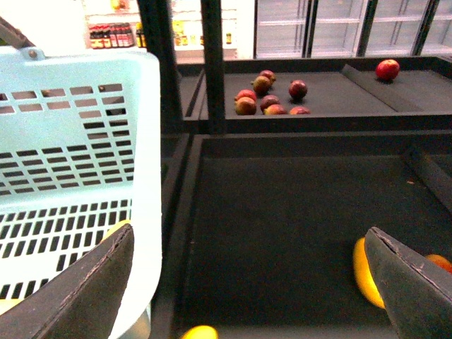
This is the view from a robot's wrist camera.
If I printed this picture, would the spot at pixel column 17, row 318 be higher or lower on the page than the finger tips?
lower

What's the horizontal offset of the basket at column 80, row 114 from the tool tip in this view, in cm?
18.5 centimeters to the left

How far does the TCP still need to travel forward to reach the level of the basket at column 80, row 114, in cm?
25.0 centimeters

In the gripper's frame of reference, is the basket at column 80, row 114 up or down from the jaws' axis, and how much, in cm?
3.9 centimeters down

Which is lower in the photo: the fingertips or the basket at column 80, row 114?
the fingertips

